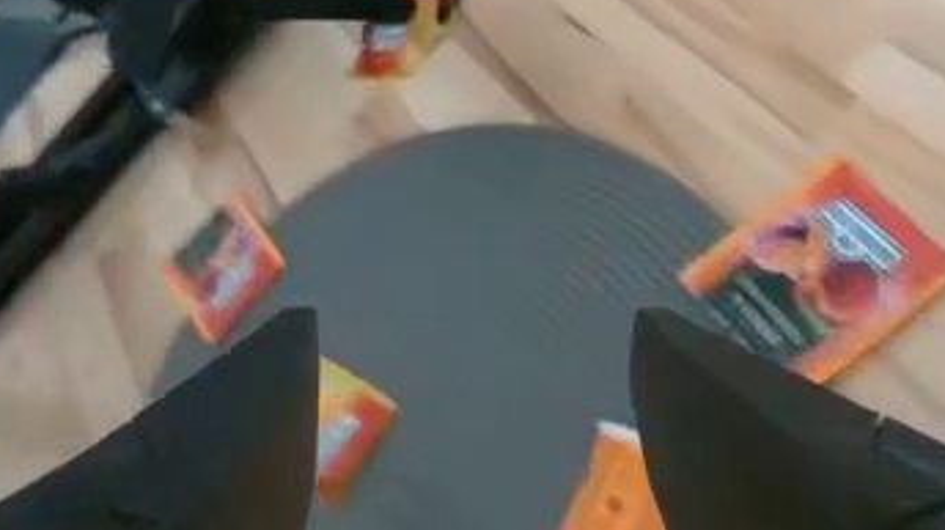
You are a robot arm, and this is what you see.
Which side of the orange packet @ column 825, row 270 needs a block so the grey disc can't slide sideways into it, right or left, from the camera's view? left
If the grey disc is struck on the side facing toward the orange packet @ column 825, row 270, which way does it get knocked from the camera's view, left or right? left
